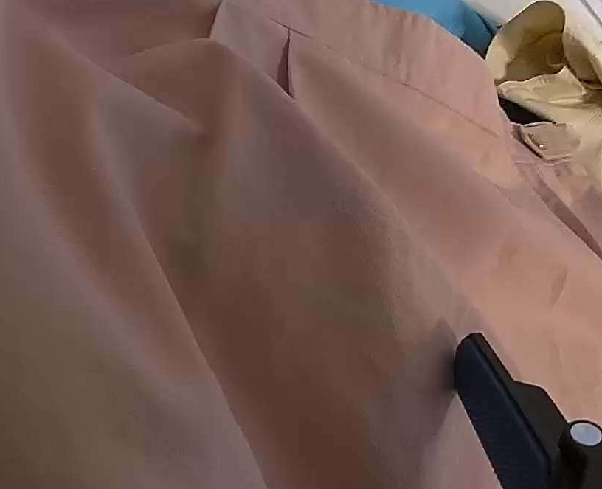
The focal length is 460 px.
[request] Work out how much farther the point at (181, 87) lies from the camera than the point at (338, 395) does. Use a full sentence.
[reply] The camera's distance to the point at (181, 87) is greater than its distance to the point at (338, 395) by 2.3 centimeters.
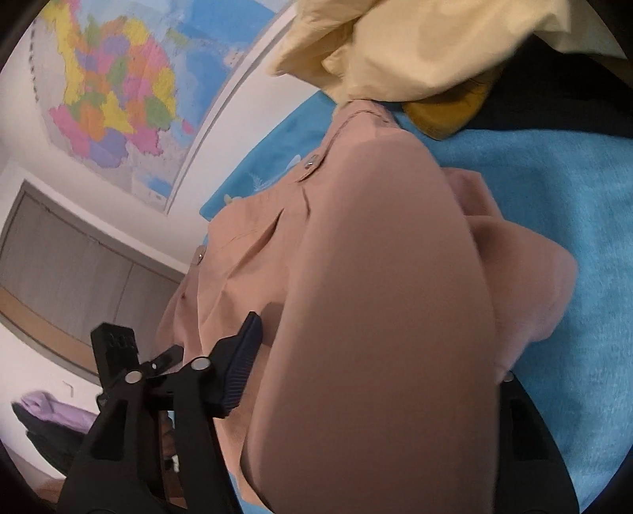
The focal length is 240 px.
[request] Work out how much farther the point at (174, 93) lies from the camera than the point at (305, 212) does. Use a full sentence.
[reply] The camera's distance to the point at (174, 93) is greater than its distance to the point at (305, 212) by 12.4 centimeters.
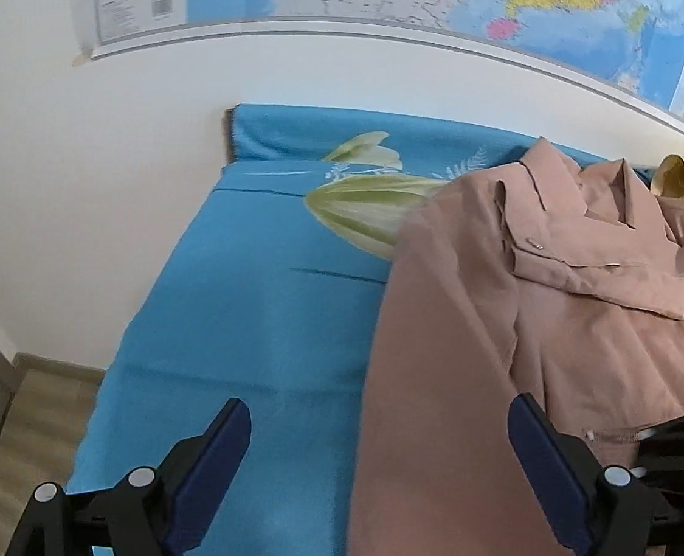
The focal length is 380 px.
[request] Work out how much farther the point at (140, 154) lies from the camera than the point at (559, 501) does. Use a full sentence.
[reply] The camera's distance to the point at (140, 154) is greater than its distance to the point at (559, 501) by 37.8 centimeters.
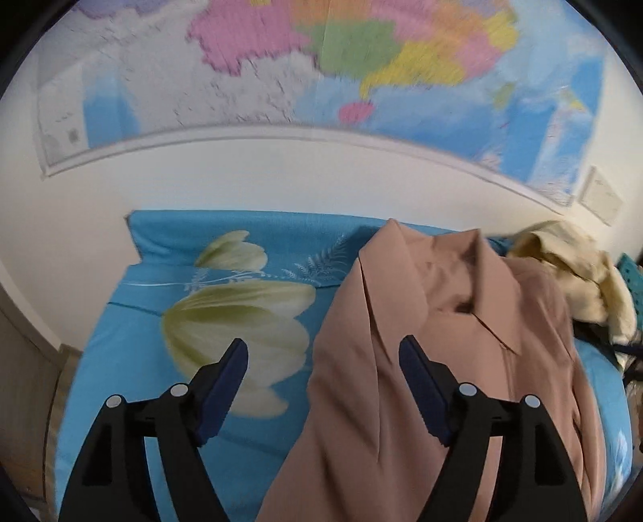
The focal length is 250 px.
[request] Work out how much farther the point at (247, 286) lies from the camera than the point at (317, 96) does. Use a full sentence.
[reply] The camera's distance to the point at (247, 286) is greater than its distance to the point at (317, 96) by 6.7 centimeters.
